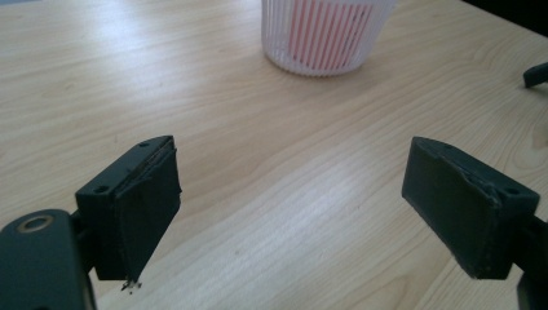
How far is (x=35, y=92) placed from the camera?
0.841 feet

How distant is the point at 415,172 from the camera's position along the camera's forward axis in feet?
0.31

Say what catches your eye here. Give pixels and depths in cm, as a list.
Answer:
- basket (326,32): 26.5 cm

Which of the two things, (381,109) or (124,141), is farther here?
(381,109)

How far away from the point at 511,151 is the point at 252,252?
26.5 centimetres

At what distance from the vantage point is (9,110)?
0.24 metres

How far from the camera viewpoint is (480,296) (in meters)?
0.18

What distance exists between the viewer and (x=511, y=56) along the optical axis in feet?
1.29

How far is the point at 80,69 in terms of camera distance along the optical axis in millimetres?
284

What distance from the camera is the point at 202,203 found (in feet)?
0.66

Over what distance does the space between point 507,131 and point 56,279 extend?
1.214ft

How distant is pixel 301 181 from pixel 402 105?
15.6 centimetres

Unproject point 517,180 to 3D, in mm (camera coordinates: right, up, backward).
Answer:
(215, -22, -245)

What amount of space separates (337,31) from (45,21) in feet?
1.13

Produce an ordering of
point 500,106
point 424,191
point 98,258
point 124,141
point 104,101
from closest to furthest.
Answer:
point 98,258 → point 424,191 → point 124,141 → point 104,101 → point 500,106

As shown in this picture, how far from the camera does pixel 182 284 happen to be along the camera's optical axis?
0.547 ft

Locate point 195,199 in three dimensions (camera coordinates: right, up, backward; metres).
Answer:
(-0.057, -0.032, -0.203)

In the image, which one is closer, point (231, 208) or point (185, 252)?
point (185, 252)
